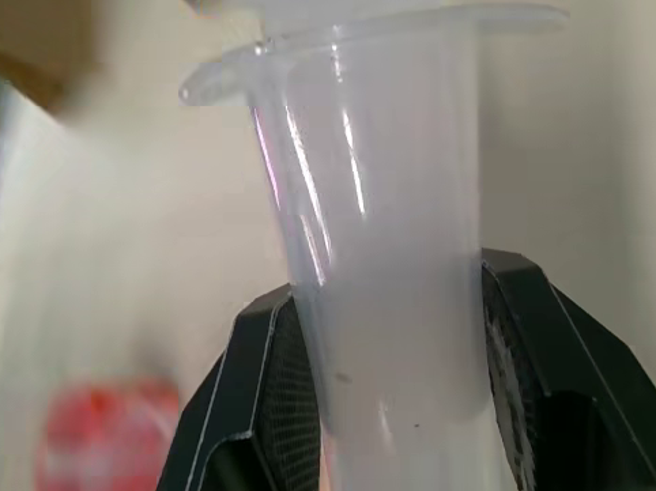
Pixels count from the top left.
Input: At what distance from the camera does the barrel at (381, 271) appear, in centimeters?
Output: About 8.2 centimeters.
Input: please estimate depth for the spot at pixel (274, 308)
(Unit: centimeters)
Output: About 8.3 centimeters.
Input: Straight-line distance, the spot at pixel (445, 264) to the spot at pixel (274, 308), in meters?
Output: About 0.027 meters.
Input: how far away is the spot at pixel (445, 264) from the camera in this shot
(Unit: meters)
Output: About 0.081 meters.
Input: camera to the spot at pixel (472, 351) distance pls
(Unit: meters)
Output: About 0.085 meters.
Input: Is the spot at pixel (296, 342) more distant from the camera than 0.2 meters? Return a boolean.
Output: False
